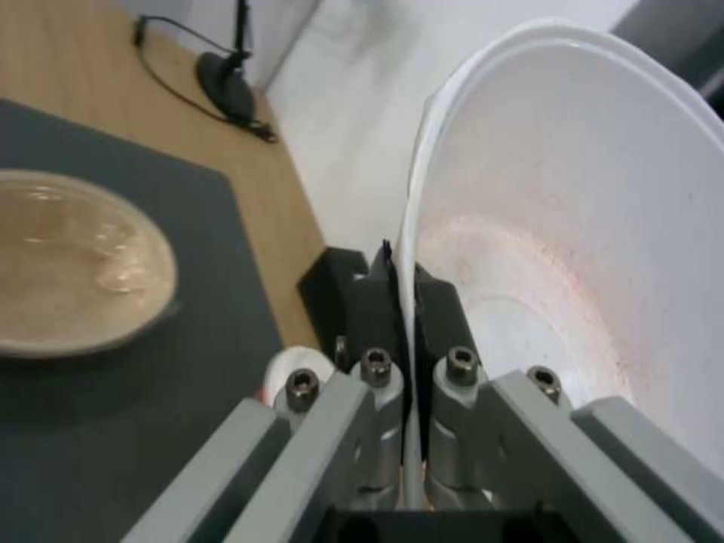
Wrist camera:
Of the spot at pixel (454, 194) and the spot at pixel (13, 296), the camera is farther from the spot at pixel (13, 296).
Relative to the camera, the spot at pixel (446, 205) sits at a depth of 192mm.
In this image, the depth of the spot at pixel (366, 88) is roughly 821mm.
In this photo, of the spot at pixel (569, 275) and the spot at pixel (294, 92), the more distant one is the spot at pixel (294, 92).
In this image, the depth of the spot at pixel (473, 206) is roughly 199mm.
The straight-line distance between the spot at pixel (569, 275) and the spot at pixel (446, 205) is 83mm.
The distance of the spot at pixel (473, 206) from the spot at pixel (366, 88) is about 685mm.
